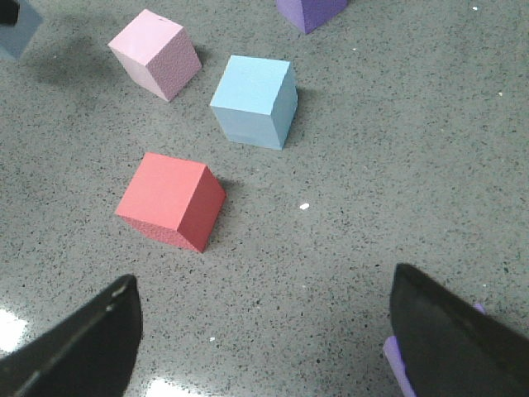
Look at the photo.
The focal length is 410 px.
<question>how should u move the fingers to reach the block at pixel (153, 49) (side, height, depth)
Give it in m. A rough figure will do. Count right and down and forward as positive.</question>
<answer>[-0.12, -0.06, 0.34]</answer>
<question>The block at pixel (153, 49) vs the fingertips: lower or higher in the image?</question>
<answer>higher</answer>
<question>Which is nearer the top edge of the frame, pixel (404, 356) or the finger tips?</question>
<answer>the finger tips</answer>
